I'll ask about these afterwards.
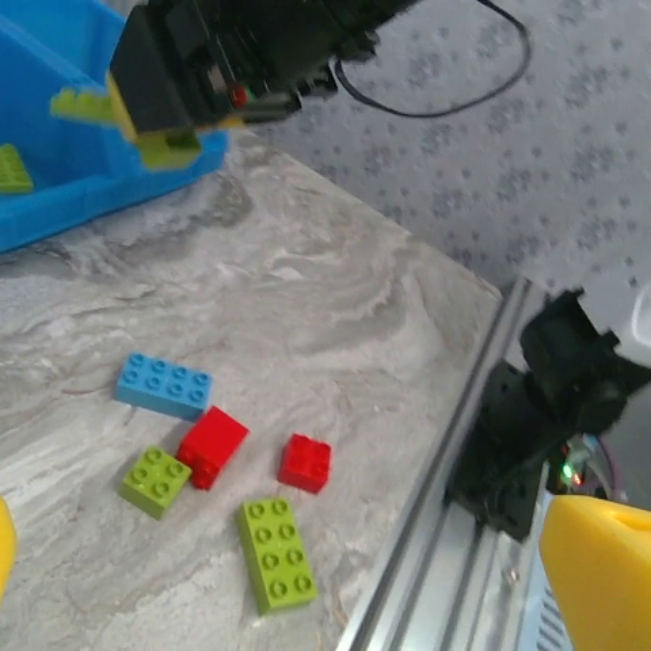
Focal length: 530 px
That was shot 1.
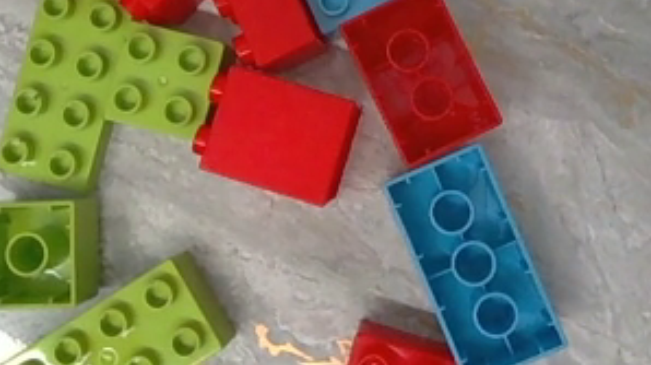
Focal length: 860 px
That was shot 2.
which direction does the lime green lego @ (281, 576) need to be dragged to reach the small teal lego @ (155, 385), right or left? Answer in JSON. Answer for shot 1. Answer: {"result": "left"}
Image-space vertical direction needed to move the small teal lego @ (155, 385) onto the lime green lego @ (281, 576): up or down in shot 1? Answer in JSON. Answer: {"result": "down"}
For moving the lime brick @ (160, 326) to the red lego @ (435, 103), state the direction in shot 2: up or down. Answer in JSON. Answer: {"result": "up"}
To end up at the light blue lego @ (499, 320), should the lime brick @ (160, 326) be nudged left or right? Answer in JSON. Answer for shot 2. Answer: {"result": "right"}
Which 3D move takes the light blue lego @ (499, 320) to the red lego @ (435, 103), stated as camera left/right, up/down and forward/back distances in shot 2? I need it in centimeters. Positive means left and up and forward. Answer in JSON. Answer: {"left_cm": 1.9, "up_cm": 6.4, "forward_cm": 0.3}
